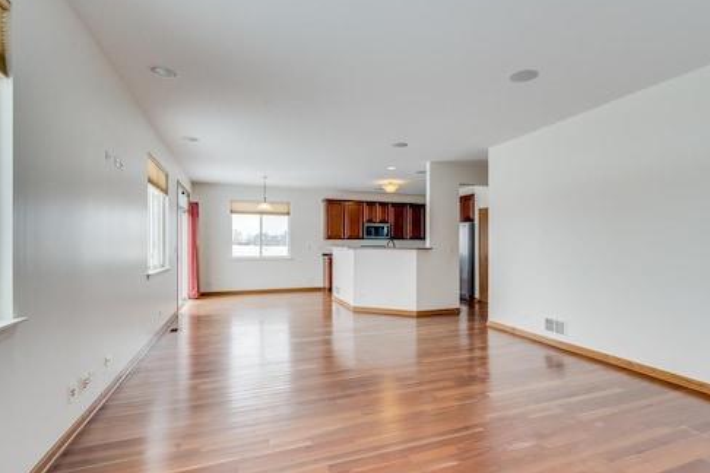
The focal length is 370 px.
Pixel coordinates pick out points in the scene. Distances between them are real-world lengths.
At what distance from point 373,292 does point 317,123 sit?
328 centimetres

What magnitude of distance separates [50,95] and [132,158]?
1692mm

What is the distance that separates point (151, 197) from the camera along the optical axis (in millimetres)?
5200

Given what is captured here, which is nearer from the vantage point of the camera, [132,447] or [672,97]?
[132,447]

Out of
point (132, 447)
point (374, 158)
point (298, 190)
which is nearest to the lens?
point (132, 447)

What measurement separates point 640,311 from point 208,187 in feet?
28.4

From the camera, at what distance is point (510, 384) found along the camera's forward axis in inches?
120

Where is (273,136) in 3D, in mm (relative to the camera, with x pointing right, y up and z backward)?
(-1056, 1331, -5084)

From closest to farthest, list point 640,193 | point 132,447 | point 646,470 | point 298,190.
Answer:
point 646,470
point 132,447
point 640,193
point 298,190

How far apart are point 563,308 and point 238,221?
745cm

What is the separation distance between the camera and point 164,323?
17.5ft

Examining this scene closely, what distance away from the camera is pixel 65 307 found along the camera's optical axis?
2.35 m

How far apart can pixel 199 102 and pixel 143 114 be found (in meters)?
0.78

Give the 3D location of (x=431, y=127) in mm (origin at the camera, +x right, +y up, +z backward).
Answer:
(968, 1335, -4517)

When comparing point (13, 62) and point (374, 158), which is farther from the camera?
point (374, 158)

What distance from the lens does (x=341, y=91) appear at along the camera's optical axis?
3.54 m

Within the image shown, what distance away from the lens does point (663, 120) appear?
315 cm

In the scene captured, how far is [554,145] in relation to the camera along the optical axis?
14.1 ft

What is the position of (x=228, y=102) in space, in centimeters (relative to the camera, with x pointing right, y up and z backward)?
(-126, 135, -392)

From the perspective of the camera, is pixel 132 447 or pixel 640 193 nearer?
pixel 132 447

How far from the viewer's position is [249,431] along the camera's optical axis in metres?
2.41

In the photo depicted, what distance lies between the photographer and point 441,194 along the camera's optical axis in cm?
627

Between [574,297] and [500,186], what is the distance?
1905mm
